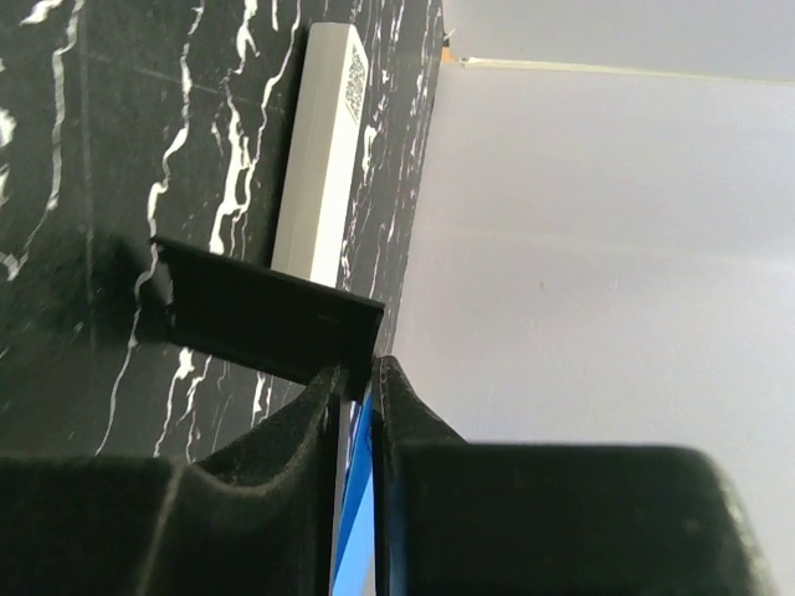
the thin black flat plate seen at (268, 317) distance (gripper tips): 3 centimeters
